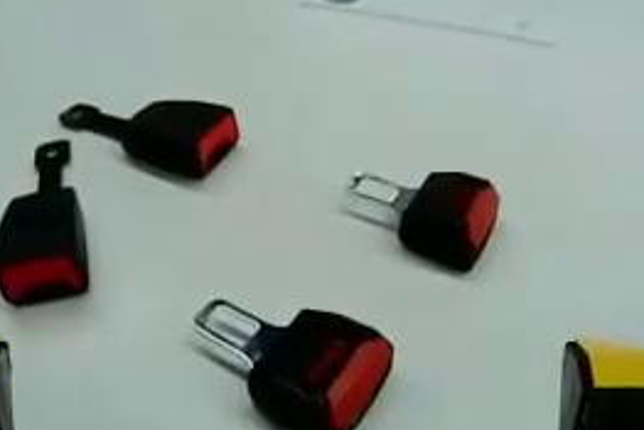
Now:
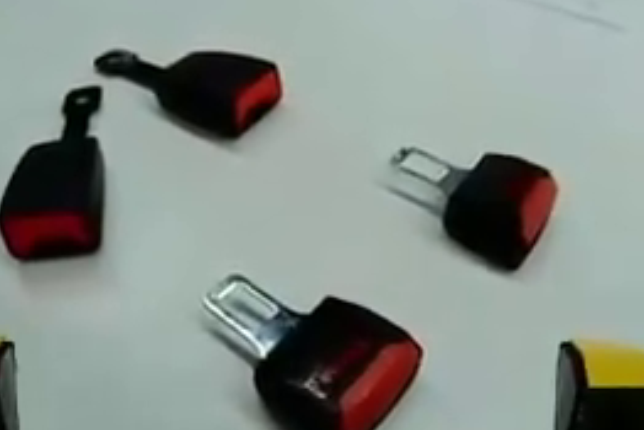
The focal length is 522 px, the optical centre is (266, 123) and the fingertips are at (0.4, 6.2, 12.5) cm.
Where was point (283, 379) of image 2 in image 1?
[274, 380]
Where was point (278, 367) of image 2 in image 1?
[268, 372]
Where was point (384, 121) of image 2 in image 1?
[336, 151]
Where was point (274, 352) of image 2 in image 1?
[260, 362]
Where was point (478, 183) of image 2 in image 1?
[426, 199]
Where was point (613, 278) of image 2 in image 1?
[562, 275]
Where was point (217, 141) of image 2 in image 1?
[184, 183]
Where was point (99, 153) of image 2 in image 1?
[77, 202]
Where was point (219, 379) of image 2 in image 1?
[211, 392]
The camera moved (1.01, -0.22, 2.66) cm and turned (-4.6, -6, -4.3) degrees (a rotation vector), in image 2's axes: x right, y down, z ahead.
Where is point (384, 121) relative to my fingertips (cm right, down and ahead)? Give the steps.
In image 1: (336, 151)
Lens distortion: small
Without the rotation = (336, 151) rotated by (4.6, 6, 4.3) degrees = (392, 117)
Shift in x = 392 − 384 = 8 px, too small to triangulate
Depth ≈ 33.5 cm
Right of the camera = (x − centre x) × depth / focal length = (384 − 266) × 33.5 / 522 = 7.6 cm
Down from the camera = (y − centre y) × depth / focal length = (121 − 123) × 33.5 / 522 = -0.1 cm
Offset = (right, down, depth) − fingertips = (7.6, -0.1, 33.5) − (0.4, 6.2, 12.5) = (7.2, -6.3, 21.0) cm
Between the fingers? no
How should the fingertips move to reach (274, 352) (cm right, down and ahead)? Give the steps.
In image 1: (260, 362)
Lens distortion: too large to triangulate
Depth ≈ 18.0 cm
Right of the camera ≈ 0.3 cm
Down from the camera ≈ 8.5 cm
Offset = (right, down, depth) − fingertips = (0.3, 8.5, 18.0) − (0.4, 6.2, 12.5) = (-0.1, 2.3, 5.5) cm
Between the fingers? no
